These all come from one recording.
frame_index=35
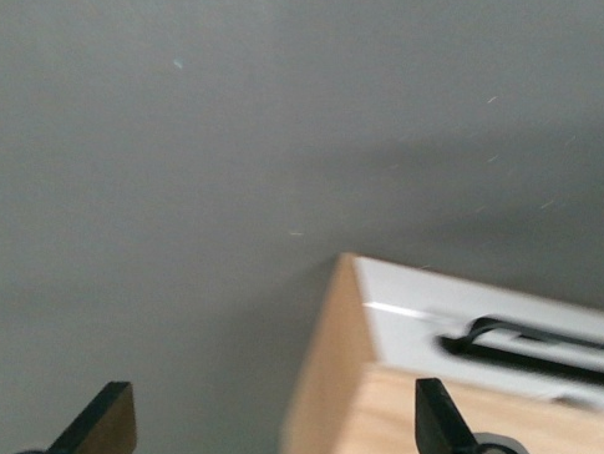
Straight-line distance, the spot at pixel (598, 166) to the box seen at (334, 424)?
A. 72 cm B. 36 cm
B. 36 cm
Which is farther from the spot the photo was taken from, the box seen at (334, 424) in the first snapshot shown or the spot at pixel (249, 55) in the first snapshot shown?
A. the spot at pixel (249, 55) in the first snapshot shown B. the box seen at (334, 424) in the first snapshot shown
A. the spot at pixel (249, 55) in the first snapshot shown
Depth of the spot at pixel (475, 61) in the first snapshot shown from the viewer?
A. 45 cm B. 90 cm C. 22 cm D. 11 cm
A. 45 cm
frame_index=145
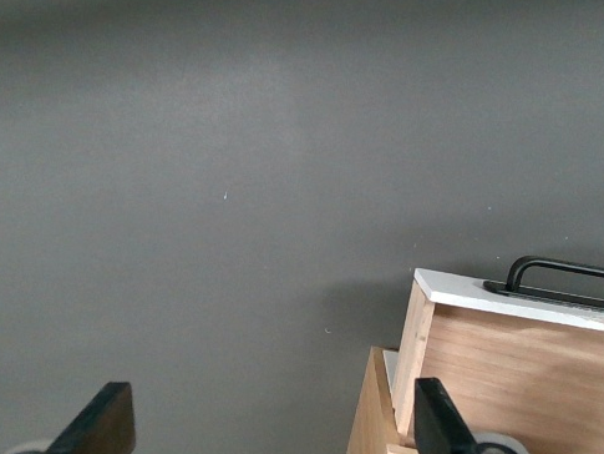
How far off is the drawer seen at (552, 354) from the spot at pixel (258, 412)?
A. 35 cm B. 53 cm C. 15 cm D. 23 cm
A. 35 cm
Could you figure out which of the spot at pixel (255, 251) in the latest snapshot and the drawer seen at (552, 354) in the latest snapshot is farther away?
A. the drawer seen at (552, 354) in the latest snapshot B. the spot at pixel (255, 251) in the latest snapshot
B. the spot at pixel (255, 251) in the latest snapshot
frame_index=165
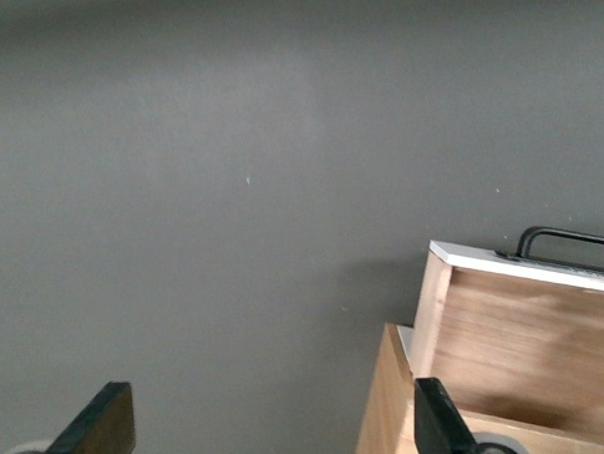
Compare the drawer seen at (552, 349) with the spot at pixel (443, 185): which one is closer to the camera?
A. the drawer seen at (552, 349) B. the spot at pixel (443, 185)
A. the drawer seen at (552, 349)
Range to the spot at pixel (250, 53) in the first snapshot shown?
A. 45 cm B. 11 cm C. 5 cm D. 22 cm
A. 45 cm
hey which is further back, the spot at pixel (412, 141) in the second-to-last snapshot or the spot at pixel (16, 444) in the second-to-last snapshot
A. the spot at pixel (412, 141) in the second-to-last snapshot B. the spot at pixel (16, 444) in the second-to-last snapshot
B. the spot at pixel (16, 444) in the second-to-last snapshot
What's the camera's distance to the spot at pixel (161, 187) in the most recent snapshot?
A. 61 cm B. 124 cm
A. 61 cm
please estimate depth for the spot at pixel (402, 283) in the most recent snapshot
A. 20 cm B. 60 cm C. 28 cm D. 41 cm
B. 60 cm
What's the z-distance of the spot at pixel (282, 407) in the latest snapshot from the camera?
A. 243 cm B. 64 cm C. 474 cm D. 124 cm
B. 64 cm
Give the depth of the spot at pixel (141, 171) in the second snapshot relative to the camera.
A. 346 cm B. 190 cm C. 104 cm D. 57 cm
D. 57 cm
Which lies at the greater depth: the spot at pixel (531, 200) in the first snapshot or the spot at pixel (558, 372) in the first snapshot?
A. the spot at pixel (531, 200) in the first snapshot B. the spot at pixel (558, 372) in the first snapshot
A. the spot at pixel (531, 200) in the first snapshot
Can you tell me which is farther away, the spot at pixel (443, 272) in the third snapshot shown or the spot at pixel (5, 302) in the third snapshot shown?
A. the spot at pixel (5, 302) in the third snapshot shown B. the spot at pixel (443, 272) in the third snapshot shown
A. the spot at pixel (5, 302) in the third snapshot shown
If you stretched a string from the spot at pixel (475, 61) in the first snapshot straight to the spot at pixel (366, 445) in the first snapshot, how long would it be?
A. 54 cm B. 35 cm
B. 35 cm
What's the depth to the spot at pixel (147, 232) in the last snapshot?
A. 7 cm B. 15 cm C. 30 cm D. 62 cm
D. 62 cm
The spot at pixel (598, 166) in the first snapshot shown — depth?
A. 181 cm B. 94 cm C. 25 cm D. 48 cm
D. 48 cm
